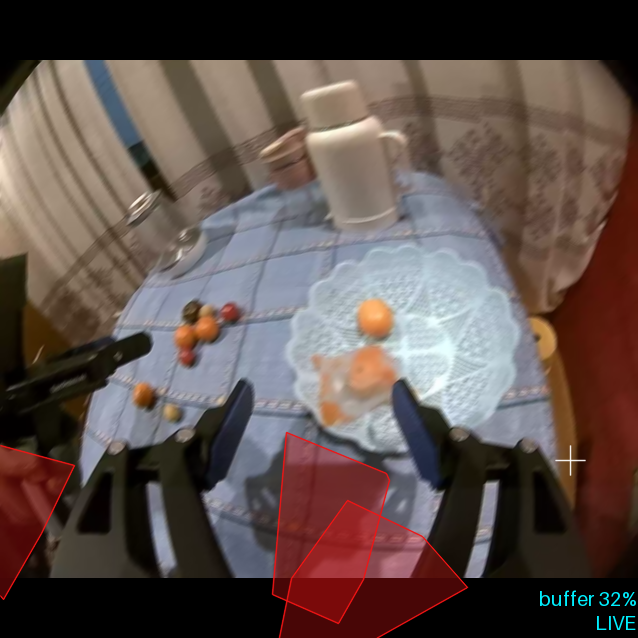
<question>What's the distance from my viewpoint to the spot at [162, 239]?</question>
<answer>52.5 cm.</answer>
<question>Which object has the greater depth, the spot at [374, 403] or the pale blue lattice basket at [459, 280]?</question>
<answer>The pale blue lattice basket at [459, 280].</answer>
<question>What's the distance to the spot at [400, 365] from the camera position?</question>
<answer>24.9 cm.</answer>
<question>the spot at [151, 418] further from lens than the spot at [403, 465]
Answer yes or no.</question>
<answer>Yes.</answer>
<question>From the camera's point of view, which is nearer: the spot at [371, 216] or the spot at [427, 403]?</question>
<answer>The spot at [427, 403].</answer>
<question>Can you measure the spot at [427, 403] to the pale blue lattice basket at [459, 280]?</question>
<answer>13.5 cm.</answer>
